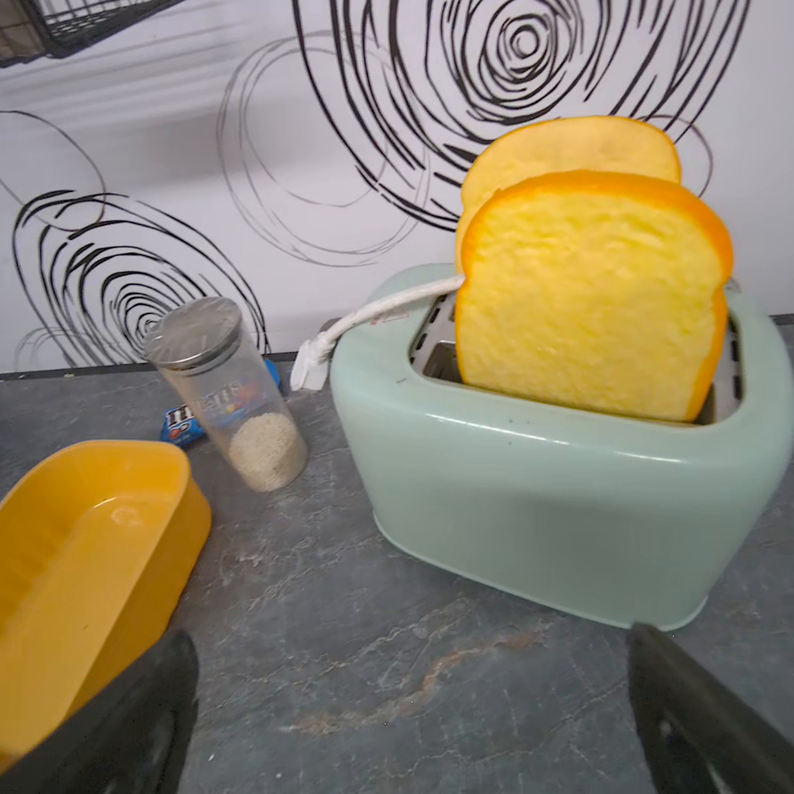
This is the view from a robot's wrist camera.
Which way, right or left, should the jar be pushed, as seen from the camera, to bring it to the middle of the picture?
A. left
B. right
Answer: B
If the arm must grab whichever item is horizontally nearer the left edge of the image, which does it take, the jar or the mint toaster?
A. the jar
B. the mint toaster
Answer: A
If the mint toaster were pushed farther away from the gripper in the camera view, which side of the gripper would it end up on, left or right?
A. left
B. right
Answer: B
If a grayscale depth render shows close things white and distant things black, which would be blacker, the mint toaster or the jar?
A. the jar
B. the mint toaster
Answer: A
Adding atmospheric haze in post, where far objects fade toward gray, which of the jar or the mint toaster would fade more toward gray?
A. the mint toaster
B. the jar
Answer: B
